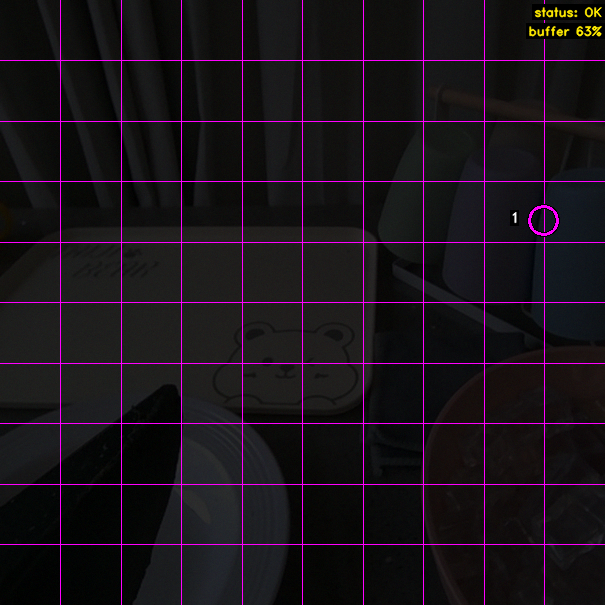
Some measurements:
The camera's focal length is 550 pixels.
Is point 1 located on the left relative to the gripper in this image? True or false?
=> false
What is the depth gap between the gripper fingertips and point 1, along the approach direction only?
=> 27.4 cm
